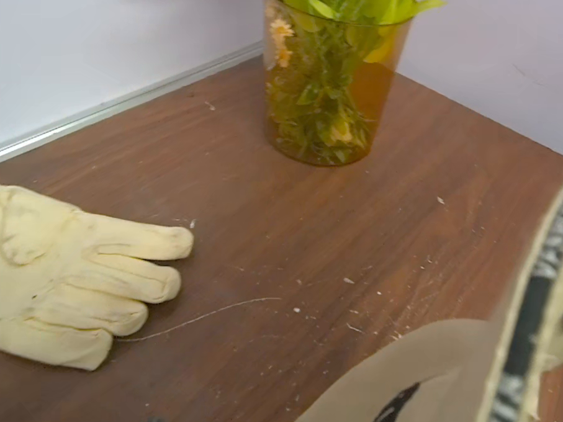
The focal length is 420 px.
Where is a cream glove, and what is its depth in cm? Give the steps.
Pixel: (27, 275)
Edges: (3, 351), (42, 195)
Apparent size = √((42 - 3)² + (351 - 195)²) = 161 px
Physical size ≈ 13.3 cm
Distance from the camera = focal length × physical size / apparent size = 420 × 13.3 / 161 = 34.7 cm
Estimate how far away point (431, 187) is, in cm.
49.7
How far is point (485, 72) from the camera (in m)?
0.64
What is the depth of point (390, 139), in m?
0.55
